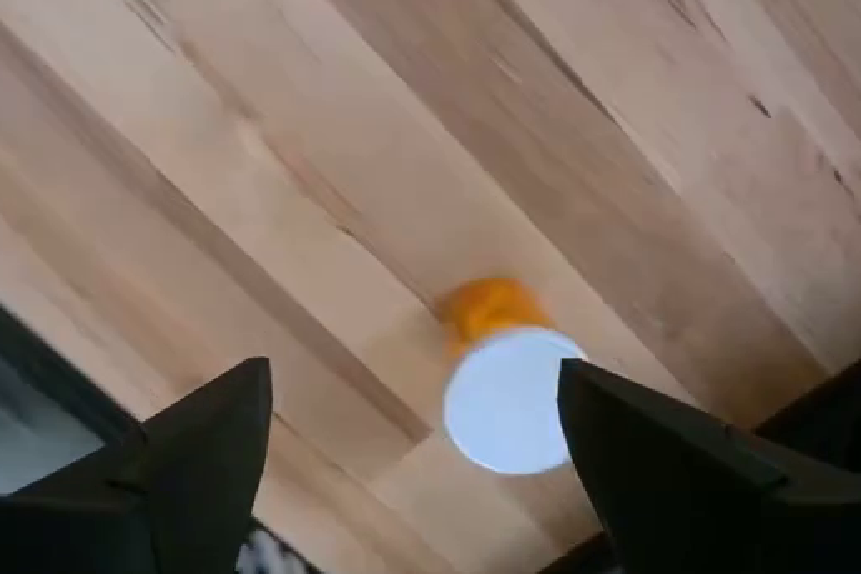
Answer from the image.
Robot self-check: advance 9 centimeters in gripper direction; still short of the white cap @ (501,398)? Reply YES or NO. NO
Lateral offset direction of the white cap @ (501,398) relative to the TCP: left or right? right
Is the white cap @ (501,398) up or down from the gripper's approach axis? down
